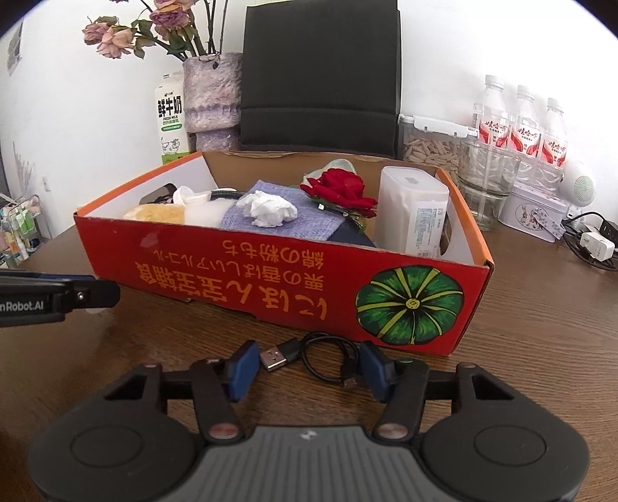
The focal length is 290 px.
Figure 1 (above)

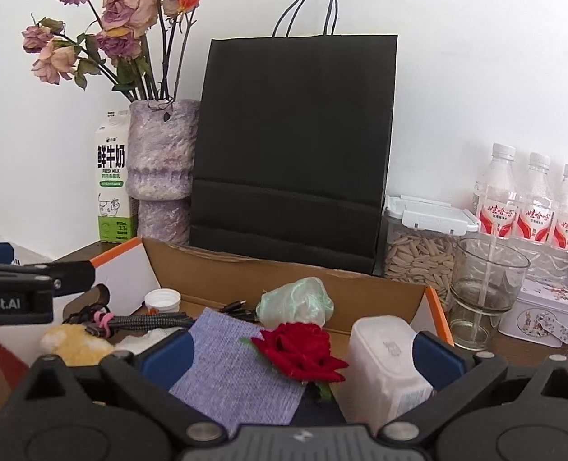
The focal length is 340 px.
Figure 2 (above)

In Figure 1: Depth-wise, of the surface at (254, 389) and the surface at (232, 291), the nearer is the surface at (254, 389).
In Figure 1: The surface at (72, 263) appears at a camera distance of 10 inches.
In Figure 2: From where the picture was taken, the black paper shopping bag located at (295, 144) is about 16 inches away.
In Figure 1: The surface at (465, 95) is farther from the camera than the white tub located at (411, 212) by 7 inches.
